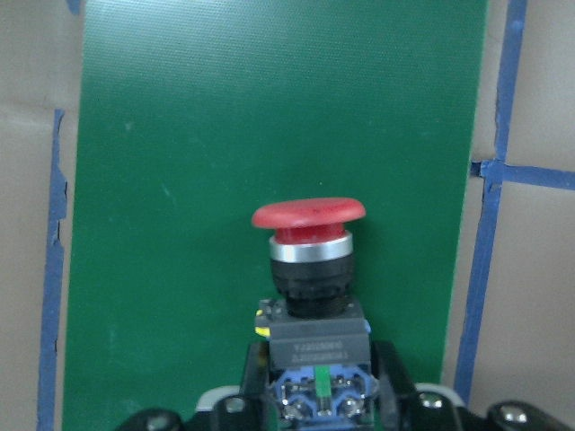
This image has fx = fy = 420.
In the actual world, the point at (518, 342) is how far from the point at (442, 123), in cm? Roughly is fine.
~15 centimeters
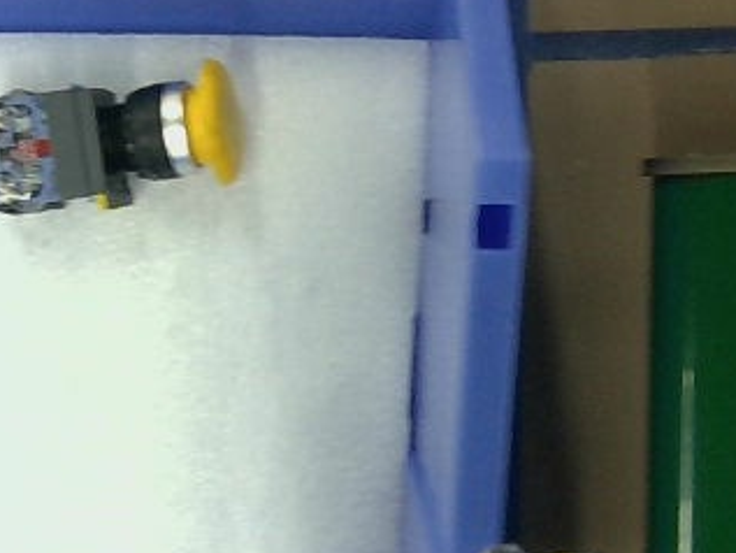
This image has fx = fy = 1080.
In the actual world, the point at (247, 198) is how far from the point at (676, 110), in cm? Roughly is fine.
~15 centimeters
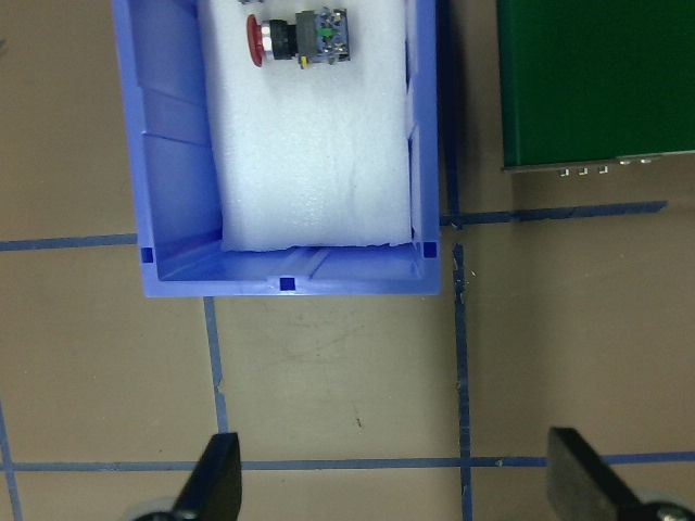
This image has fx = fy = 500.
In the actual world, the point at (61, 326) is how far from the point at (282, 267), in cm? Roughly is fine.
~28 centimeters
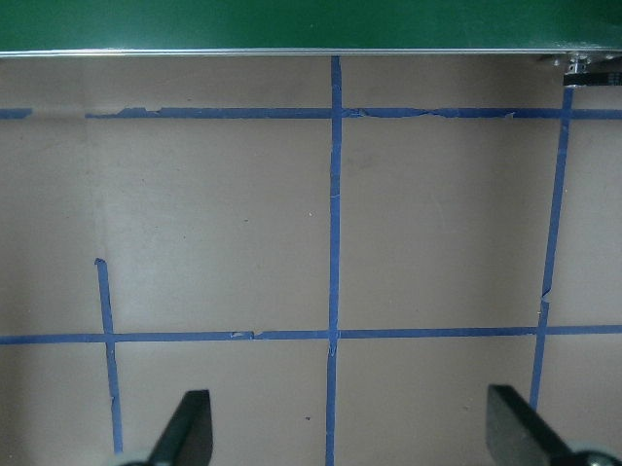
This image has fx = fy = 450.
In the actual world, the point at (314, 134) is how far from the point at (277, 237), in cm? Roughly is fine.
~11 centimeters
